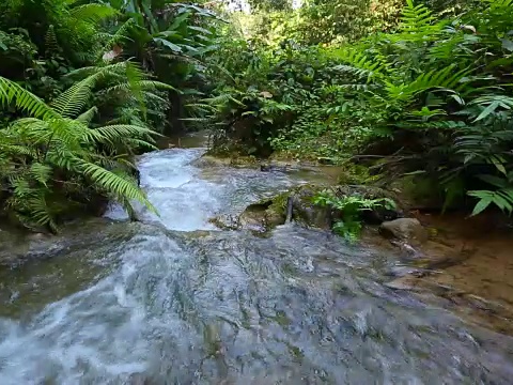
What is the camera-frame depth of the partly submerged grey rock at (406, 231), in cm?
280.1
